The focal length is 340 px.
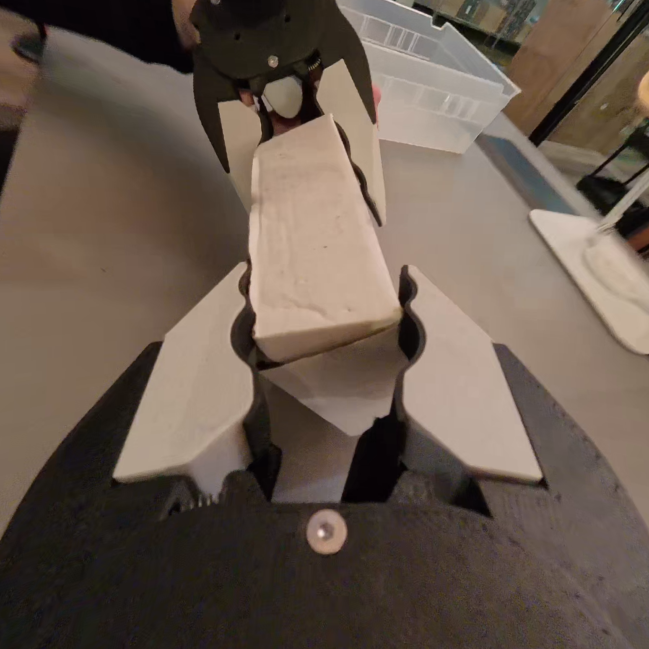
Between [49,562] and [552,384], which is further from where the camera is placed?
[552,384]

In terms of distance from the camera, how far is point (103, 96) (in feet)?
0.98

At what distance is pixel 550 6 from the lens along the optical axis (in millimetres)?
2490

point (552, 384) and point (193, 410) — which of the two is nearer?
point (193, 410)

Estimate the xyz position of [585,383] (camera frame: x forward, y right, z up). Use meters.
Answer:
(0.319, 0.246, -0.054)

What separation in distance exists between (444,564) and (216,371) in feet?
0.19

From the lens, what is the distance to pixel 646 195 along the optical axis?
3311mm

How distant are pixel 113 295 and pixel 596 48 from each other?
12.145 feet

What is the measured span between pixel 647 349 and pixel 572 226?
205 mm

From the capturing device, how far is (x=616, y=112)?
299.9cm

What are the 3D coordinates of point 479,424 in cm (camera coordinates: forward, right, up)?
(7.1, 3.2, -2.0)

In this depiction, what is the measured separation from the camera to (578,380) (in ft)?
1.04

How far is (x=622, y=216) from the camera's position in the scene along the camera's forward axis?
1641 millimetres

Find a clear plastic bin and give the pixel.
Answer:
(420, 78)

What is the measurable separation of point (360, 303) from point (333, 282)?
13mm

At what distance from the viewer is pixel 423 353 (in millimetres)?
88

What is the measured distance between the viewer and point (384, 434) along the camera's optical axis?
0.21 meters

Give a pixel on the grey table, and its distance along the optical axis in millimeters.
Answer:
[102,178], 252 millimeters
